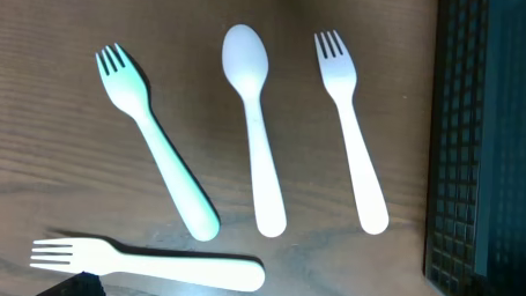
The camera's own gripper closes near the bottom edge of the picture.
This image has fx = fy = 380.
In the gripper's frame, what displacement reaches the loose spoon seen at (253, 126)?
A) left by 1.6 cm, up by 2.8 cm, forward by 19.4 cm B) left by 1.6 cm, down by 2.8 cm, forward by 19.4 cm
B
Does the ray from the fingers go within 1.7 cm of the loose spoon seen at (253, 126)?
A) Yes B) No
B
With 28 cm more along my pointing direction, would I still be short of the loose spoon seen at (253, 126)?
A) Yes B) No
B
